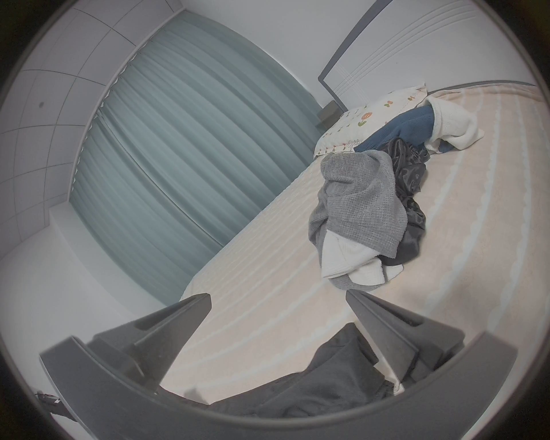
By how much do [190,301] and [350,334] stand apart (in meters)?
0.16

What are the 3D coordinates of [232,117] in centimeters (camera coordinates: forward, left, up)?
(115.5, 37.5, 92.6)

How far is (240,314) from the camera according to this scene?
1.153 ft

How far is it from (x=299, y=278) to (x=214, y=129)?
1424 millimetres

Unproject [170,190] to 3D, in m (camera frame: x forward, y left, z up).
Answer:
(1.320, 1.066, 0.305)

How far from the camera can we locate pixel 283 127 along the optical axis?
1226 millimetres

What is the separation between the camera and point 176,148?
119.2 cm

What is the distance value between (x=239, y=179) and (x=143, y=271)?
190.1 cm

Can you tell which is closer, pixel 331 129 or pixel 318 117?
pixel 331 129

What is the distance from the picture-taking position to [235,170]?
131.7 cm

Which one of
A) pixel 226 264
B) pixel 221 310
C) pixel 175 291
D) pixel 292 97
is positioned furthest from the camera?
pixel 175 291

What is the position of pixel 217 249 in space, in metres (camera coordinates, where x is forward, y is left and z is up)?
(1.553, 0.617, -0.323)

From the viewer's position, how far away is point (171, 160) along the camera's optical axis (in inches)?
48.23

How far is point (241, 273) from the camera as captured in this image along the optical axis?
547mm

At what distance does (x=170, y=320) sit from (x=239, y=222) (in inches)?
57.95

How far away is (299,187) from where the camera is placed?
0.82 m

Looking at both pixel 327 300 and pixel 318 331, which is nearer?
pixel 318 331

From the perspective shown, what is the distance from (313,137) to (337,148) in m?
0.70

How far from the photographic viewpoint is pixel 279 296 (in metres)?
0.30

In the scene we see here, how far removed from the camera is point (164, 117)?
106.7cm

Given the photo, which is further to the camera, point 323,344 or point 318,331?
point 318,331

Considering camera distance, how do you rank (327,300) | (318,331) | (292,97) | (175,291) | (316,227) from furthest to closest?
1. (175,291)
2. (292,97)
3. (316,227)
4. (327,300)
5. (318,331)

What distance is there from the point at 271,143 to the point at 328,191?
121.8 cm
